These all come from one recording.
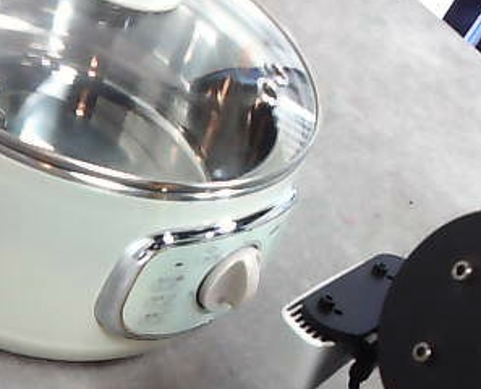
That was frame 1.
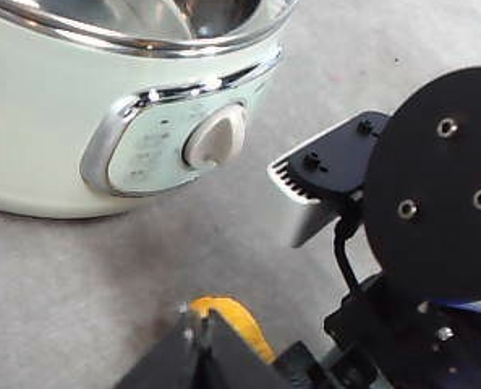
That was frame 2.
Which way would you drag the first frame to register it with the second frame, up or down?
Up.
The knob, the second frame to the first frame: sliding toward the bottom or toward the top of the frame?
Toward the bottom.
